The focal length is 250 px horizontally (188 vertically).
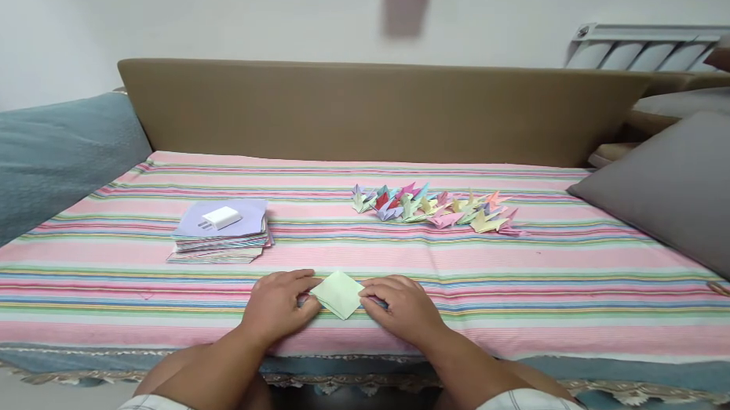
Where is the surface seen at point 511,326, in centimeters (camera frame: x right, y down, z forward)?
(19.9, 22.3, 36.8)

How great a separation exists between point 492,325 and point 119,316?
0.52 m

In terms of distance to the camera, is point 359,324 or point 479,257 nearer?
point 359,324

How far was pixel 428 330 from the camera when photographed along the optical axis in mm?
301

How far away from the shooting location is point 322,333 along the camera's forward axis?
1.083 ft

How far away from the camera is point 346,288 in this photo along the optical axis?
1.224 feet

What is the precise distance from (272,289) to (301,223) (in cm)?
23.6

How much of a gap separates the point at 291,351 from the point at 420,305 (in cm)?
20.1

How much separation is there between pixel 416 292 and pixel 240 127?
73.2cm

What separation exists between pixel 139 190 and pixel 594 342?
0.96 meters

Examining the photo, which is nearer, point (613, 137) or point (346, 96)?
point (346, 96)

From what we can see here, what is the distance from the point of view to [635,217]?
0.64 metres

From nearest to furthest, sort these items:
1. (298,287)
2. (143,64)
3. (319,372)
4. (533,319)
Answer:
(298,287), (533,319), (319,372), (143,64)

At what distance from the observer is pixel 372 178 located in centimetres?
75.3

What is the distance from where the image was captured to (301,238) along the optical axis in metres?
0.47

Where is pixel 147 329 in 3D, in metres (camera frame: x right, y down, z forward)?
(-0.300, 0.228, 0.306)

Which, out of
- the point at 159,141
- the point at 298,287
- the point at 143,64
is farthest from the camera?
the point at 159,141

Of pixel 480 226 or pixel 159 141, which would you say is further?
pixel 159 141

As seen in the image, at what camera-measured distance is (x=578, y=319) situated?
1.277 feet

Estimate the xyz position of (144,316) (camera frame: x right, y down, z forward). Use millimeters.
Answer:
(-305, 205, 306)

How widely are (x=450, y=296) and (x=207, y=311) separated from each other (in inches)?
14.32

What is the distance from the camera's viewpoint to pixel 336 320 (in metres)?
0.34

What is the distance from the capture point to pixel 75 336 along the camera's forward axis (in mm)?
307
